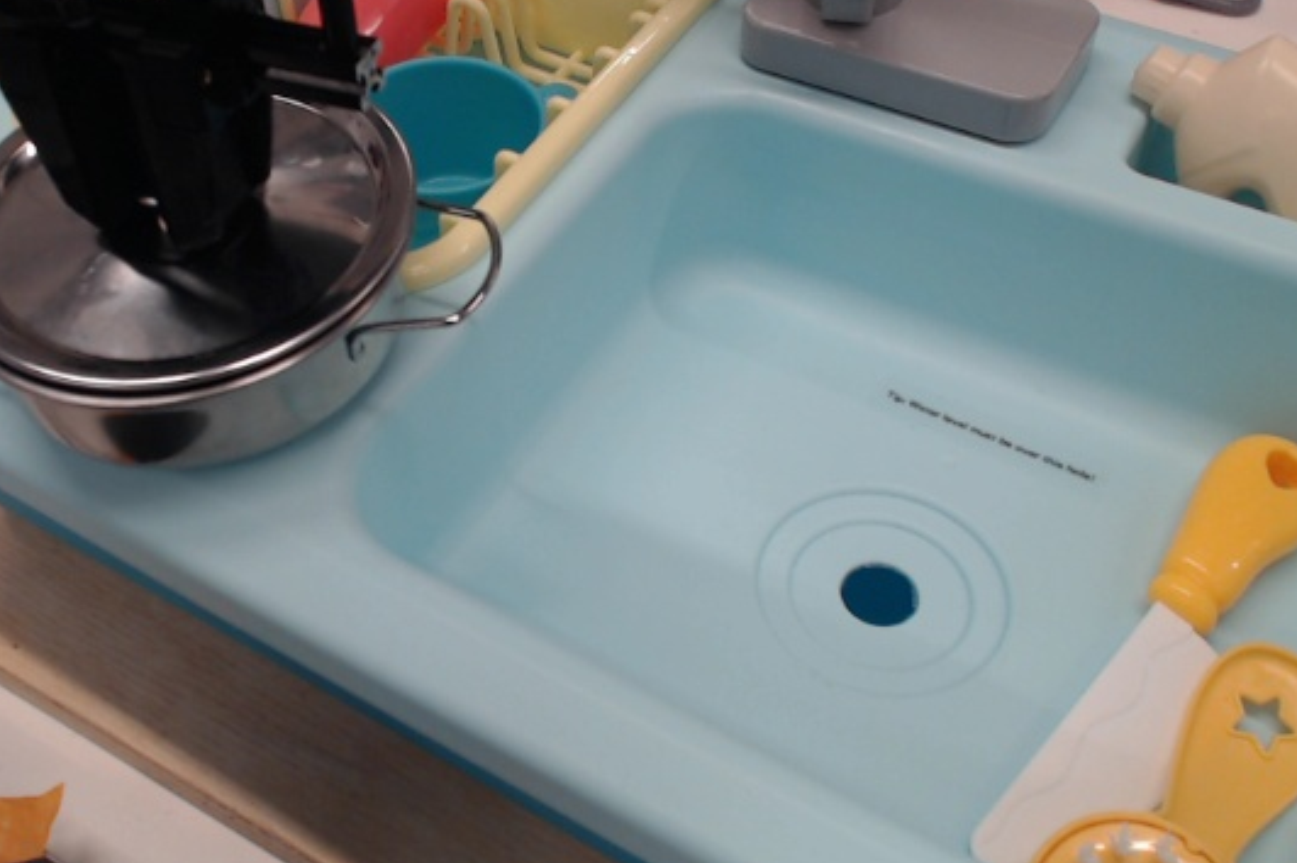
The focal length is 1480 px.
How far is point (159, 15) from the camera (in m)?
0.26
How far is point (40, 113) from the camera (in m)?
0.28
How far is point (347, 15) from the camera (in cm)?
25.7
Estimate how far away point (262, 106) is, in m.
0.29
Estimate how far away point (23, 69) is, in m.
0.27
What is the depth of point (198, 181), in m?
0.28
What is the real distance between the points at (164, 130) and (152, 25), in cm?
2.0
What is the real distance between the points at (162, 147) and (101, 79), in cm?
3.1
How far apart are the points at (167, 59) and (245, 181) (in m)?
0.05
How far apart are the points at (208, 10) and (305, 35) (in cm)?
1.7
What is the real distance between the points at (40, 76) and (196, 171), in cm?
3.3
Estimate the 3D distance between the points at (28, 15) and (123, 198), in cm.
4.7
